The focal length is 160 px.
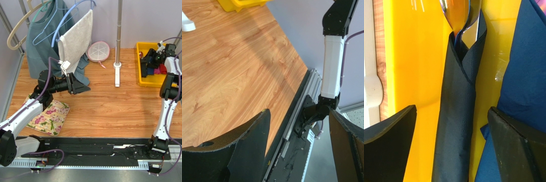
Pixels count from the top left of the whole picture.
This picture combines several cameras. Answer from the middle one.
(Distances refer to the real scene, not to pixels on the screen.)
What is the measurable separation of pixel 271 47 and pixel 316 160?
1.466ft

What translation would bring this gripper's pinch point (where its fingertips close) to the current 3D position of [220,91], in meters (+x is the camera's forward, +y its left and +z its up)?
(0.260, 0.144, 0.019)

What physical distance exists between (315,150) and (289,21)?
0.55 meters

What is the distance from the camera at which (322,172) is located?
0.58 meters

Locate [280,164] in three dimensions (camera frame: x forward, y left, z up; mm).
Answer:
(457, -22, -205)

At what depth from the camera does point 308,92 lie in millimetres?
700

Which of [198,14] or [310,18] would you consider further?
[310,18]

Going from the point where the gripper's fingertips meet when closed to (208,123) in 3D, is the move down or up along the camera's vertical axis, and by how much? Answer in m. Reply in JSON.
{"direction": "down", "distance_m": 0.046}

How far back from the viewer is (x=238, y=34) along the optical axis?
50.9 cm

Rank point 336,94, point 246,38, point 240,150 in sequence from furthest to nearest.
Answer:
point 246,38 > point 336,94 > point 240,150

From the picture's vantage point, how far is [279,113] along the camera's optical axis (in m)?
0.53

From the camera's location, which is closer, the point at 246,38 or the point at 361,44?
the point at 246,38

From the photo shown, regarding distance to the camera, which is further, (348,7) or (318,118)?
(318,118)

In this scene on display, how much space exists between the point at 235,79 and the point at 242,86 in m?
0.03

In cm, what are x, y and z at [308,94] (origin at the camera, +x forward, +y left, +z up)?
(67.8, -14.9, -1.6)

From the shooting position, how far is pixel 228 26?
0.49 meters

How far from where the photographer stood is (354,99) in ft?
2.75

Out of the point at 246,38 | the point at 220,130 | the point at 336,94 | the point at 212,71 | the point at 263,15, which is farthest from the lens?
the point at 263,15

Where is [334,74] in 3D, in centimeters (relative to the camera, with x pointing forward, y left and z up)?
(47.6, -18.6, 5.2)

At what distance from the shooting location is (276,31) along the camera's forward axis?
0.68 metres

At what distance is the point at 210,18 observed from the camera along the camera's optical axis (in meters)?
0.46

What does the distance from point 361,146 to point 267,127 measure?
8.5 cm

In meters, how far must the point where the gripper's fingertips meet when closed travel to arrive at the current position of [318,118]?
0.44

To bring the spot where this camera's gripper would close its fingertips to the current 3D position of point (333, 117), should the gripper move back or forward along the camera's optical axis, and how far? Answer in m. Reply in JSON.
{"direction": "back", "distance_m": 0.026}

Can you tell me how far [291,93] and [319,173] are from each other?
0.31 m

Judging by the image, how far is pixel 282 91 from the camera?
0.58 meters

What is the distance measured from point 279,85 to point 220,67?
21.3 cm
